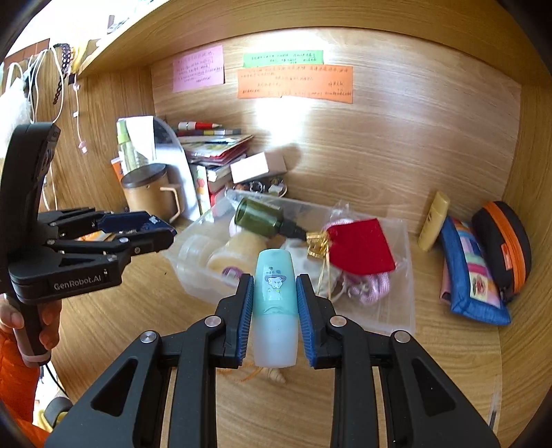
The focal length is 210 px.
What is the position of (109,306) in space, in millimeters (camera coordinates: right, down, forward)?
(-234, 110, 224)

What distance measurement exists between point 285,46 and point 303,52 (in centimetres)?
3.3

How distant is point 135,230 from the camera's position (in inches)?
7.33

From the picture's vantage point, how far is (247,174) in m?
0.34

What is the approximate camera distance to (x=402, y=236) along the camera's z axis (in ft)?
0.75

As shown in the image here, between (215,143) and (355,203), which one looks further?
(355,203)

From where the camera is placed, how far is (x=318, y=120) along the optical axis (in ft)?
1.04

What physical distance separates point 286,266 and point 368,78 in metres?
0.31

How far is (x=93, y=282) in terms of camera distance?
8.8 centimetres

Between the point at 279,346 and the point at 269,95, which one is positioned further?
the point at 269,95

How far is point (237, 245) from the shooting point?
0.24 metres

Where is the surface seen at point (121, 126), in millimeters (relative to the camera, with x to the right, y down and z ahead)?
(-284, -192, 292)

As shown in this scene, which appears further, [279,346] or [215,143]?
[215,143]

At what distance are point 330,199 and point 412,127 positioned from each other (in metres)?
0.20

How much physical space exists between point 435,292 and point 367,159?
23.7 cm

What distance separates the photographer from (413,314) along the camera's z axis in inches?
5.30

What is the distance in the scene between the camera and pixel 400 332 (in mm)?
65
